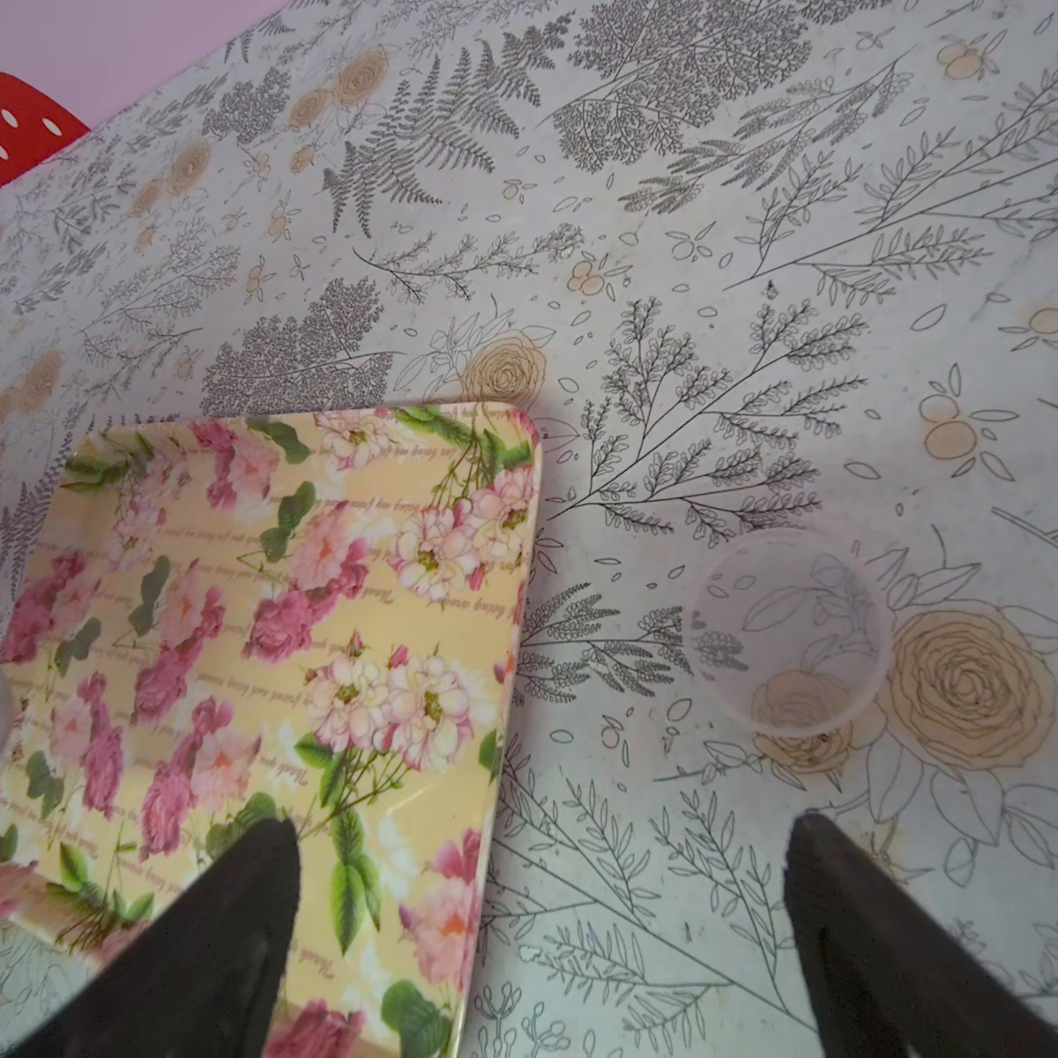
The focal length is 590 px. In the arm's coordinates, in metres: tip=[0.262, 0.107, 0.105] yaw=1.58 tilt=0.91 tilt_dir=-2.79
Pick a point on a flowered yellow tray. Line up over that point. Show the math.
Flowered yellow tray: pixel (261, 648)
Where the gripper would land: (666, 820)
Gap right in the image ≈ -0.167 m
Gap up in the image ≈ 0.058 m
Image right, in the arm's axes = (cos(yaw), sin(yaw)) = (cos(1.58), sin(1.58)) = (-0.009, 1.000)
Image up, in the arm's axes = (-sin(yaw), cos(yaw)) = (-1.000, -0.009)
Move = gap right × image right + gap up × image up = -0.167 × (-0.009, 1.000) + 0.058 × (-1.000, -0.009) = (-0.056, -0.168) m
New position = tip + move = (0.262, 0.107) + (-0.056, -0.168) = (0.206, -0.061) m
Length of the move = √((-0.056)² + (-0.168)²) = 0.177 m
Lined up before moving (within 0.02 m)? 0.177 ≥ 0.02, so no
